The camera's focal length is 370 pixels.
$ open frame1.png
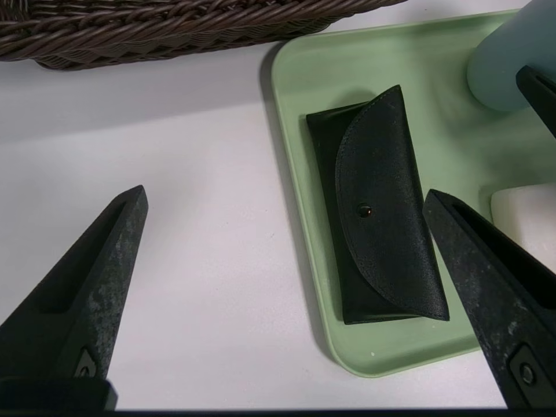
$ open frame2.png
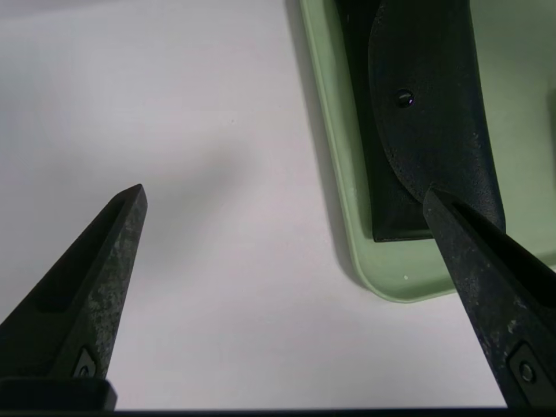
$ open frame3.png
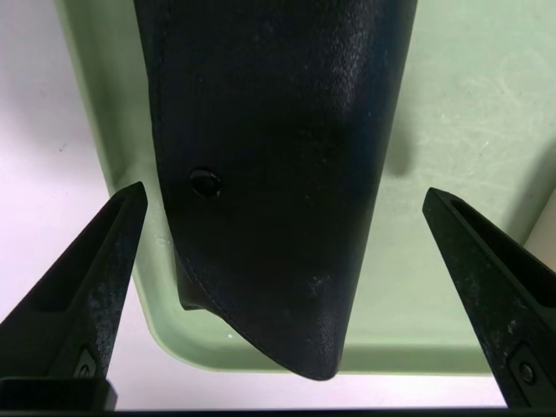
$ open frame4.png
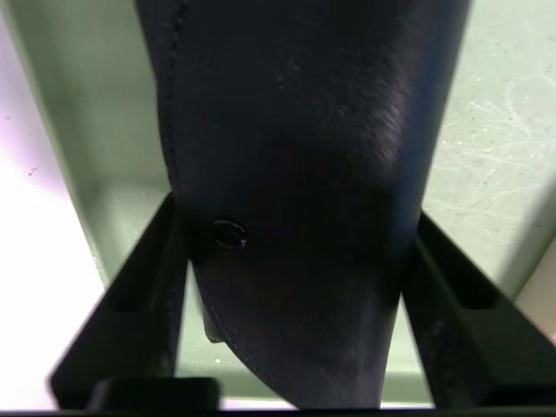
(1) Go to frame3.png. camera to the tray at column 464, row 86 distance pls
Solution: 13 cm
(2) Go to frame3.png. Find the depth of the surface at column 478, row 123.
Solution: 13 cm
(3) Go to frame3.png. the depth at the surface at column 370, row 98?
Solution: 9 cm
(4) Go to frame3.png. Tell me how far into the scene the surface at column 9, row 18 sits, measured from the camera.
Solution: 11 cm
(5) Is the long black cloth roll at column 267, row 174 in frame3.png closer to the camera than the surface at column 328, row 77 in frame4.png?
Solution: no
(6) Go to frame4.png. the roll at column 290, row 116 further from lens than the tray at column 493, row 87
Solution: no
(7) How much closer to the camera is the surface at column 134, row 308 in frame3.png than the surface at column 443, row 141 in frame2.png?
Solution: 3 cm
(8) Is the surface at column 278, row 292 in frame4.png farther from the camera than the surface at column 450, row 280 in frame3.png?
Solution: no
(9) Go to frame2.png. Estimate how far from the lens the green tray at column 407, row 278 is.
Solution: 25 cm
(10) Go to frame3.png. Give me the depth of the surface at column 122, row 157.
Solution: 13 cm
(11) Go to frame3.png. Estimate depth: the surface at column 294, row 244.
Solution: 11 cm
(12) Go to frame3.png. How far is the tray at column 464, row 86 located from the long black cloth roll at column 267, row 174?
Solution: 7 cm
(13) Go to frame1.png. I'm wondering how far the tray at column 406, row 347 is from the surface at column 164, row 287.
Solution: 19 cm
